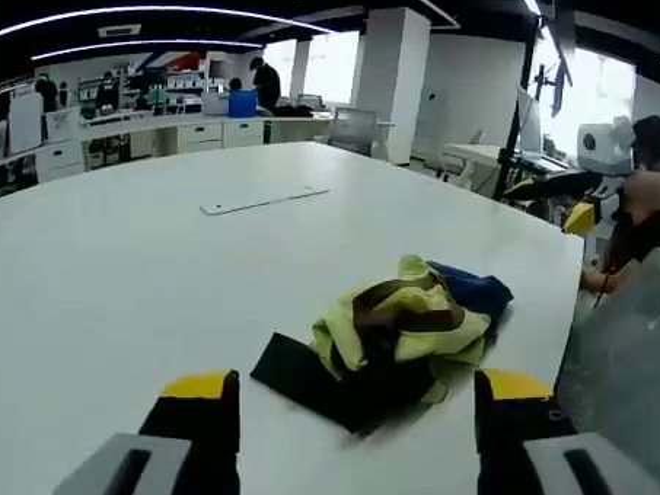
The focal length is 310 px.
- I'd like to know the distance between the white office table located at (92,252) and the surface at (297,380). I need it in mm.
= 408
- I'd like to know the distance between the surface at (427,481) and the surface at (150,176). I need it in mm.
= 881
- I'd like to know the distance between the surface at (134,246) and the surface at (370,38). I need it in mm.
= 4797
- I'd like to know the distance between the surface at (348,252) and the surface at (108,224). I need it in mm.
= 456
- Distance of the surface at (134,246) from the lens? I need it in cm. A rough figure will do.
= 42
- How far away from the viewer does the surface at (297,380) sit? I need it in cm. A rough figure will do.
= 24
